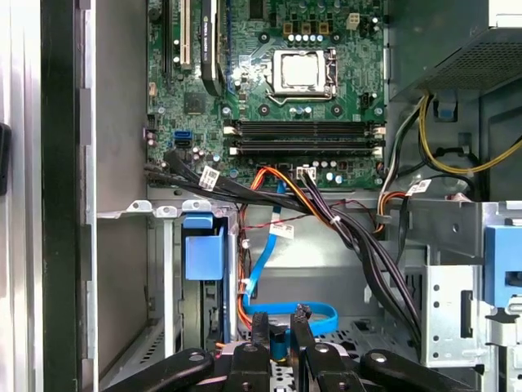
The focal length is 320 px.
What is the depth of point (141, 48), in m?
0.32
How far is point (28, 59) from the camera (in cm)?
34.5
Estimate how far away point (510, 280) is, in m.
0.18
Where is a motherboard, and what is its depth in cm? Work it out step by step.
Location: (259, 83)
Endpoints: (148, 95), (382, 95)
Size in pixels = 382 − 148 = 234 px
Real size ≈ 23.9 cm
Distance from the camera = focal length × real size / size in pixels = 320 × 23.9 / 234 = 32.7 cm
